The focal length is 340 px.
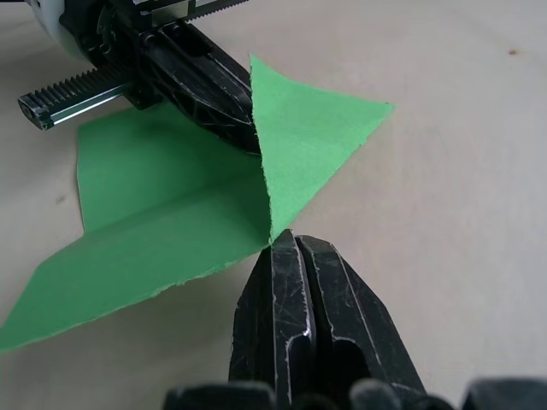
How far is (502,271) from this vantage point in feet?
0.354

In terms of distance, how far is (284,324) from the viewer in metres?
0.059

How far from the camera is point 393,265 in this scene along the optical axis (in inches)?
4.53

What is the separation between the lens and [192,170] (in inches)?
5.63

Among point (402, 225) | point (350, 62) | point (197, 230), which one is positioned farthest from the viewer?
point (350, 62)

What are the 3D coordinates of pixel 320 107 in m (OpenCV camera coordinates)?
(0.019, -0.039, 0.135)

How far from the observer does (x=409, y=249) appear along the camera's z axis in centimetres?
11.7

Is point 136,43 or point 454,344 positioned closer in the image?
point 454,344

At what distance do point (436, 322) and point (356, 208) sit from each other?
0.153 feet

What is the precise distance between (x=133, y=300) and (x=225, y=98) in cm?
8.3

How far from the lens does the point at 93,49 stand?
0.150 meters

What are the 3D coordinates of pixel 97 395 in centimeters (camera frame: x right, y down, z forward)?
(-5.2, 5.7, 9.7)

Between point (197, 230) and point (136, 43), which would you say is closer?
point (197, 230)

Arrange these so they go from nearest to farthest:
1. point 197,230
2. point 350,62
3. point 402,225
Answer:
point 197,230, point 402,225, point 350,62

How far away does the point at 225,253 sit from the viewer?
82 millimetres

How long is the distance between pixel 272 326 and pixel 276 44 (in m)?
0.171

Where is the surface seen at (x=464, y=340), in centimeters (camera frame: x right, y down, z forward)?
(5.7, 4.2, 10.0)

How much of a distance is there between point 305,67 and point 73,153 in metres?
0.123

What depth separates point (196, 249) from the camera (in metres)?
0.086

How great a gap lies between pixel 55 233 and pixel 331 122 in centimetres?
12.1

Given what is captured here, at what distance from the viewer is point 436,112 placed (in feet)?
0.484

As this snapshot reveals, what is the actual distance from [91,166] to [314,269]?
0.126 meters

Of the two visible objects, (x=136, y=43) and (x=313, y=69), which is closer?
(x=136, y=43)
